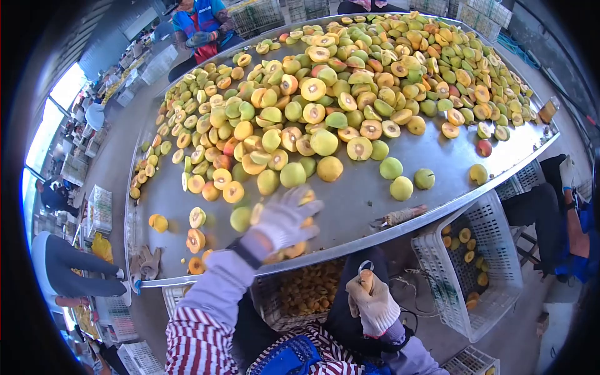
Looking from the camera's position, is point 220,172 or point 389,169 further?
point 220,172

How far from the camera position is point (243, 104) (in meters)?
0.481

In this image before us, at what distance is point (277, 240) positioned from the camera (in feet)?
1.117

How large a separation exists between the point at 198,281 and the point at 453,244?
94.1 centimetres

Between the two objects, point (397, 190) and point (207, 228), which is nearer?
point (397, 190)

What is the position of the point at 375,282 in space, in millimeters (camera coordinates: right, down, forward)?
(100, 155, 283)

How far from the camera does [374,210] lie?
0.439m

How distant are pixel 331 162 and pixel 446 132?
0.364 m

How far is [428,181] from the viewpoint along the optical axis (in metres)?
0.415

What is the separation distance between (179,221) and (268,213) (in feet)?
1.335

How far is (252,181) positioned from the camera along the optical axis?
20.72 inches

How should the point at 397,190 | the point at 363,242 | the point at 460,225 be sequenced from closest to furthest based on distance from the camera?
the point at 363,242 < the point at 397,190 < the point at 460,225

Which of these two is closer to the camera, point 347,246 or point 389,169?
point 347,246

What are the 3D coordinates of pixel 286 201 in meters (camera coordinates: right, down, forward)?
(-0.063, 0.026, 0.415)

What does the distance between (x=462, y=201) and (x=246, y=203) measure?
564 millimetres

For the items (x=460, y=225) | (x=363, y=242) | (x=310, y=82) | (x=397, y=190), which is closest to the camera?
(x=363, y=242)

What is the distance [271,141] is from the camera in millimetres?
463

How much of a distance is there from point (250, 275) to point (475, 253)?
1033 millimetres

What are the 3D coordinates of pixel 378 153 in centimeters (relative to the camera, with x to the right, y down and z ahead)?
(15.9, -9.0, 46.5)

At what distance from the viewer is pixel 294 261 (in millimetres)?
380

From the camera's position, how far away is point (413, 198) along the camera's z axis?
0.431 meters

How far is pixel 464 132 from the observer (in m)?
0.469

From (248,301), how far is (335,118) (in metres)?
0.604
